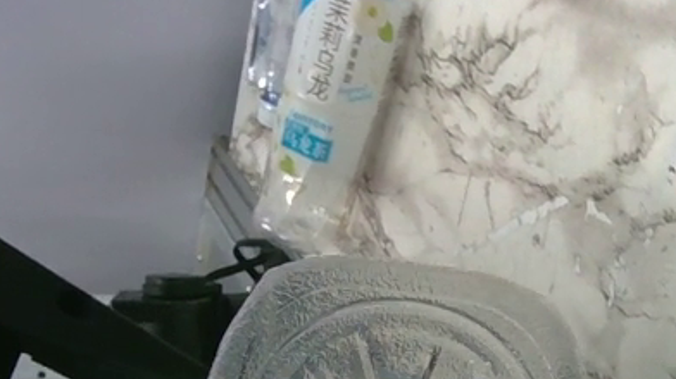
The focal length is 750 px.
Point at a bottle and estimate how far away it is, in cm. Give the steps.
Position in the image: (356, 4)
Edge pixels: (288, 65), (385, 93)
Size in the image = √((385 - 288)² + (93 - 65)²) = 101 px
Real size ≈ 5.9 cm
Depth = focal length · real size / size in the image = 750 · 5.9 / 101 = 43.8 cm
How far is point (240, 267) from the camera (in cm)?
57.0
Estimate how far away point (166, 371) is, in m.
0.202
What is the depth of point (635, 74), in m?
0.308
